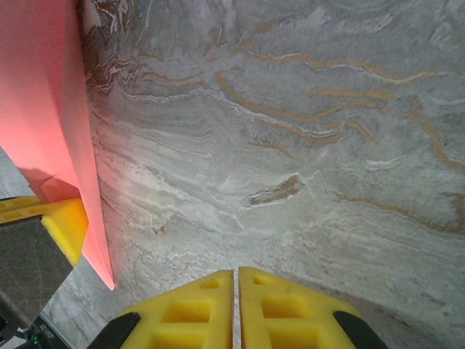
to point at the pink paper @ (46, 138) how must the gripper move in left right and up down
a. 11 cm right, 2 cm up
b. 11 cm left, 2 cm up
c. 11 cm left, 2 cm down
d. 11 cm right, 2 cm down

b

How far ahead along the tool axis is the pink paper @ (46, 138) from the TCP?
a. 9 cm
b. 15 cm
c. 5 cm

a

